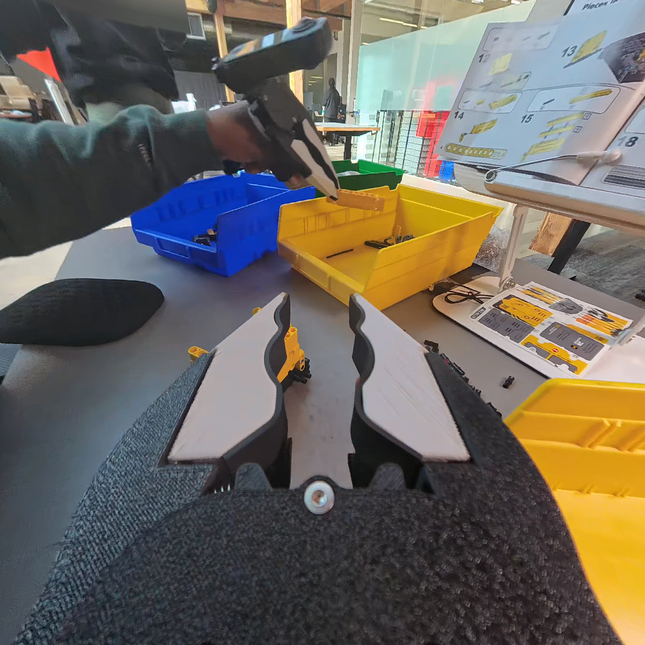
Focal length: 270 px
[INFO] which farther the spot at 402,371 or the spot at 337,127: the spot at 337,127
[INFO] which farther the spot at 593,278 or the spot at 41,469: the spot at 593,278
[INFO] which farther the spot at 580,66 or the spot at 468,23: the spot at 468,23
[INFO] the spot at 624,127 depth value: 22 cm
